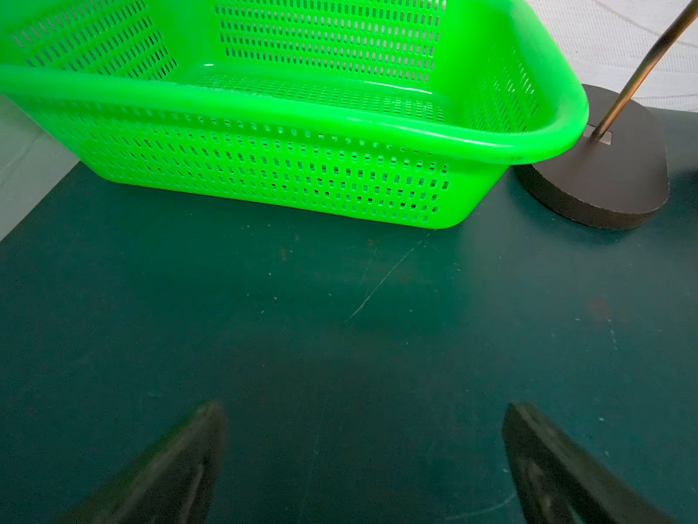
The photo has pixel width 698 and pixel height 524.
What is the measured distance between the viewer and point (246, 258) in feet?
0.669

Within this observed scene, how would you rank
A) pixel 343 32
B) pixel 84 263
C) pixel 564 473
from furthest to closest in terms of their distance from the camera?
1. pixel 343 32
2. pixel 84 263
3. pixel 564 473

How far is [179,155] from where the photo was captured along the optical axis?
0.188 meters

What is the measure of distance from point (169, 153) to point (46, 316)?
112 mm

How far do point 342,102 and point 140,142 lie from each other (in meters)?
0.207

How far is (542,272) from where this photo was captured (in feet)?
0.652

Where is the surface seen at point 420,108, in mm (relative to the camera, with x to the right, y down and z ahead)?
(80, -160, 318)

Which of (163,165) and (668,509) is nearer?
(668,509)

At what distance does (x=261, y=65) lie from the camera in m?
0.343

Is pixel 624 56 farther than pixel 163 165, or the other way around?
pixel 624 56

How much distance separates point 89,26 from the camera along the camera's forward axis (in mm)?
226

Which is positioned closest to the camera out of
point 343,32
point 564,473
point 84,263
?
point 564,473

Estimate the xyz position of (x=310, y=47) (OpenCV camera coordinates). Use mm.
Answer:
(-42, -224, 326)

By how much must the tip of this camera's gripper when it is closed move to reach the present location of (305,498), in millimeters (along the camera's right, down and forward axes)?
(-25, 49, 36)

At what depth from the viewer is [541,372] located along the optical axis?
16.1 cm

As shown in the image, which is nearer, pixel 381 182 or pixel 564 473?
pixel 564 473

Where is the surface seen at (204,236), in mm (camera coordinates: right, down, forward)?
(-102, -18, 214)

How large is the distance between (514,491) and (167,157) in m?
0.257

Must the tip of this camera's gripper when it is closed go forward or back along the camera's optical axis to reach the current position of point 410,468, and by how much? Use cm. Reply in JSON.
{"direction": "forward", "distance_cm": 4.2}

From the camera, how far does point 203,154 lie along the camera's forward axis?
18.3 cm

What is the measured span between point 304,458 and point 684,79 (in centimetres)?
55.4

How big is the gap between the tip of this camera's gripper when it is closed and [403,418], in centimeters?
6.3

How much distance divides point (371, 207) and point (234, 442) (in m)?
0.145

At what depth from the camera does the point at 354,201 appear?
198mm

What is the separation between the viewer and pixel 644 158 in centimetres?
24.6

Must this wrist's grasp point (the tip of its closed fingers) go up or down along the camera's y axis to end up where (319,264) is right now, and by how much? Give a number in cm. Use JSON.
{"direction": "up", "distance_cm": 4.7}

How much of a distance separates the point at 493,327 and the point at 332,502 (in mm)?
123
